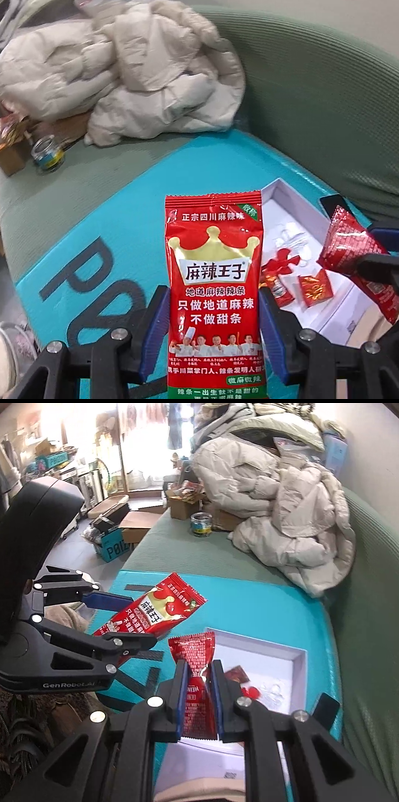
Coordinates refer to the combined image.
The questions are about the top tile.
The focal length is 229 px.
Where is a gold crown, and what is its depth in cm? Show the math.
Location: (214, 247)
Edges: (214, 226), (214, 260)
Apparent size = 260 - 226 = 34 px
True size ≈ 1.9 cm
Distance = focal length × true size / apparent size = 229 × 1.9 / 34 = 12.8 cm
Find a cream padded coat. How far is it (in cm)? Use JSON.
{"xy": [118, 77], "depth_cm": 45.6}
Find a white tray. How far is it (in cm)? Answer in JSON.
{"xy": [299, 214], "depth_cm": 40.4}
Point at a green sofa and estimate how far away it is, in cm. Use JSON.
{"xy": [351, 122], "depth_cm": 34.9}
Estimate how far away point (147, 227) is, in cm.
40.2
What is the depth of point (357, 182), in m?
0.426
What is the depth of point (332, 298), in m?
0.333
